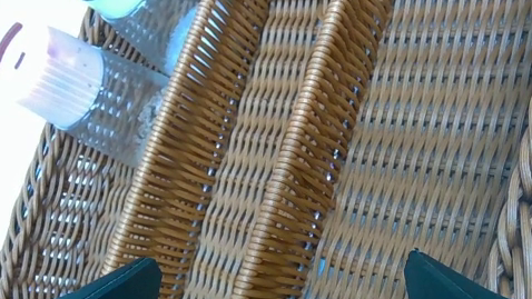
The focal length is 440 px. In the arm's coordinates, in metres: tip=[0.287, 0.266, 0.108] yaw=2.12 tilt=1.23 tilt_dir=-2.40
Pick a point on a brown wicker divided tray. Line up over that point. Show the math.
Brown wicker divided tray: at (384, 105)
Spot straight below the gripper: (363, 289)
Offset right in the picture ~ 0.019 m
Offset up in the picture ~ 0.094 m
Picture right, in the arm's axes = (cos(yaw), sin(yaw)) = (cos(2.12), sin(2.12)) = (-0.522, 0.853)
Picture up, in the arm's axes = (-sin(yaw), cos(yaw)) = (-0.853, -0.522)
Move = offset right * picture right + offset up * picture up = 0.019 * (-0.522, 0.853) + 0.094 * (-0.853, -0.522) = (-0.090, -0.033) m
New position = tip + move = (0.287, 0.266) + (-0.090, -0.033) = (0.197, 0.233) m
Distance to move = sqrt((-0.090)**2 + (-0.033)**2) = 0.096 m
Lined up already (within 0.02 m)? 0.096 >= 0.02, so no
